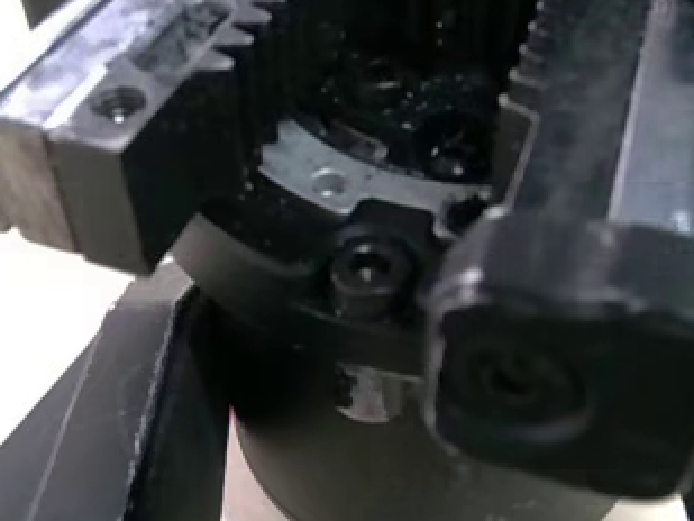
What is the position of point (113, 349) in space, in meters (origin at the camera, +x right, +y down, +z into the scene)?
(-0.018, 0.007, 0.071)

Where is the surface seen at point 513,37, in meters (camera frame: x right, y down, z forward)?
(0.013, -0.017, 0.067)

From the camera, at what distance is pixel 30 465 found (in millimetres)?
64

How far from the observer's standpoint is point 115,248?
0.05 meters

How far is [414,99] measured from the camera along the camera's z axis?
68 mm

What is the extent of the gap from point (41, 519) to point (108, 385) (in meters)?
0.01

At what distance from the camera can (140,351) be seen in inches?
2.80

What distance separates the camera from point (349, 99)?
0.07 meters

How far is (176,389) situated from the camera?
6.8 centimetres

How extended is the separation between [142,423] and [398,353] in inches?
0.82

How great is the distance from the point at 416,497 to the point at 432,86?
0.124 ft

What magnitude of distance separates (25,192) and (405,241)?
0.075 ft

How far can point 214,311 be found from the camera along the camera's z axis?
79mm

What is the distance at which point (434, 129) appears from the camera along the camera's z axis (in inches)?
2.62

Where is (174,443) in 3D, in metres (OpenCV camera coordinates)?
(-0.013, 0.014, 0.067)

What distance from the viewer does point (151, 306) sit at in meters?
0.07
